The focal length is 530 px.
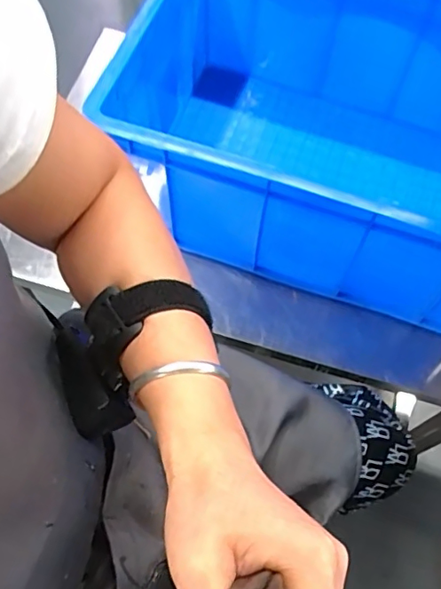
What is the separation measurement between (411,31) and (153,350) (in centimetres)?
71.3

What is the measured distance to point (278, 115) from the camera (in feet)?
2.95

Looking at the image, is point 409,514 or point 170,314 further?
point 409,514

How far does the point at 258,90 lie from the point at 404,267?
1.527 ft

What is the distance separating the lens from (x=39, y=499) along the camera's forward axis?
8.89 inches

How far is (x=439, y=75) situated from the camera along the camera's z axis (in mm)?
826

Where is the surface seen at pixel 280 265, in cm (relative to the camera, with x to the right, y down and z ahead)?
(8.3, -3.7, 72.8)

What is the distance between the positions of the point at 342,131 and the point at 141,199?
0.69 meters

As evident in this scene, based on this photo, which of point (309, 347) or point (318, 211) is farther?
point (309, 347)

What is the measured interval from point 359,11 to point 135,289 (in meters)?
0.68

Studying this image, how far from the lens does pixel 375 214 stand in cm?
56.2

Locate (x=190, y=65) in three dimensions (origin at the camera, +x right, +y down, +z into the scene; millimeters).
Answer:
(-44, -345, 865)

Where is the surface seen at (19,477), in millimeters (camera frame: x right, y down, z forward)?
(-80, 73, 209)

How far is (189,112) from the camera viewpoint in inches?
34.86

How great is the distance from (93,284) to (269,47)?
710mm

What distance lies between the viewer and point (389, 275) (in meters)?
0.66

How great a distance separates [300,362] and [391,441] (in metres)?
0.20

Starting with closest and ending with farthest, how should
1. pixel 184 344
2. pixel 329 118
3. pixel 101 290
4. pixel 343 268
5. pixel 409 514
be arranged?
pixel 184 344 < pixel 101 290 < pixel 343 268 < pixel 329 118 < pixel 409 514

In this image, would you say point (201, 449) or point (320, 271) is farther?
point (320, 271)

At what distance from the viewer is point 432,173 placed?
85.7cm

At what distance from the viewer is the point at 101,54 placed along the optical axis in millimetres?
1006

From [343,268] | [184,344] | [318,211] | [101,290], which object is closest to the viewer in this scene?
[184,344]

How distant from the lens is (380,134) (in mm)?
929
